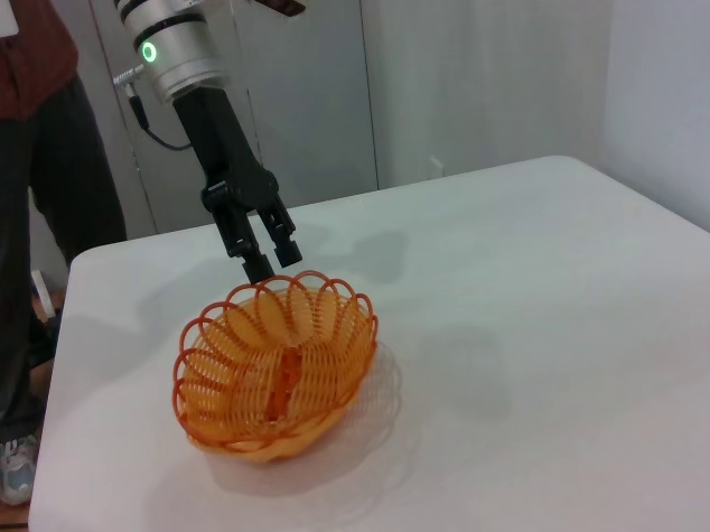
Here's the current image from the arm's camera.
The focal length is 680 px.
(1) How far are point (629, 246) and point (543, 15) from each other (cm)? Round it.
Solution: 43 centimetres.
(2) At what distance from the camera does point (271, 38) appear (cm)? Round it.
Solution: 194 centimetres.
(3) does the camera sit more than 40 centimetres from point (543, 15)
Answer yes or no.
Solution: Yes.
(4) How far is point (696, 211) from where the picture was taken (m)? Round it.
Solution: 0.70 metres.
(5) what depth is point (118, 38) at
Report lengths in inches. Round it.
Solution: 72 inches.
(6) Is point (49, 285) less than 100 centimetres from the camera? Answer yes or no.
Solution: No.
